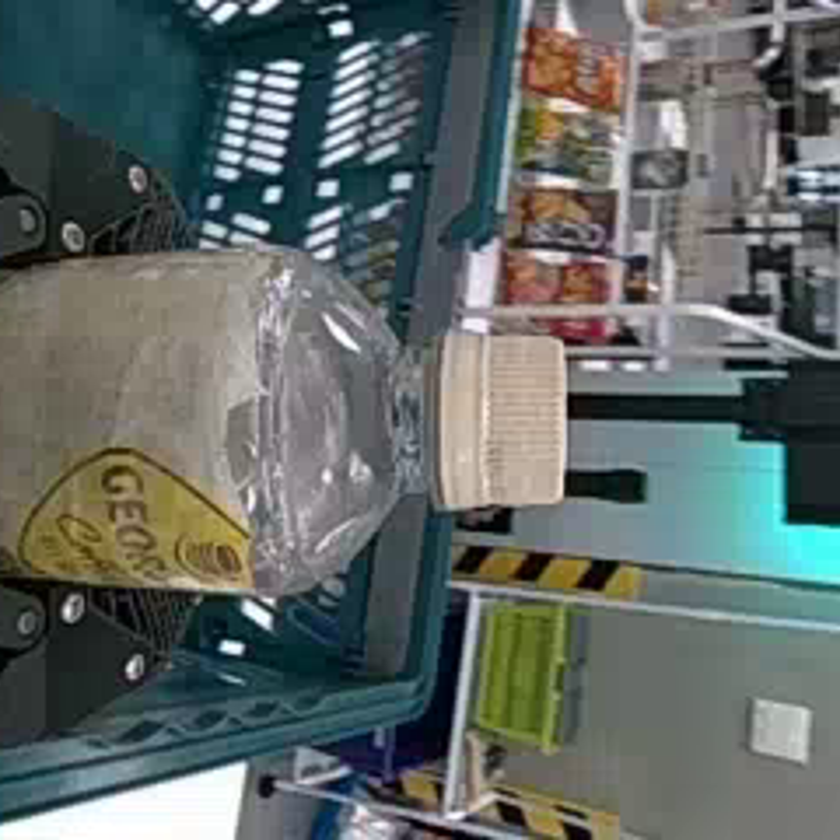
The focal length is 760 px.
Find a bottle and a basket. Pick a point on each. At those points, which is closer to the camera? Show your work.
Bottle: pixel (159, 421), depth: about 12.0 cm
Basket: pixel (278, 96), depth: about 52.9 cm
Comparison: 12.0 < 52.9
Answer: bottle
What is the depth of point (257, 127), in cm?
53.1
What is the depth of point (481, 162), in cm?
44.4
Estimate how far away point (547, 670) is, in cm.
177.7
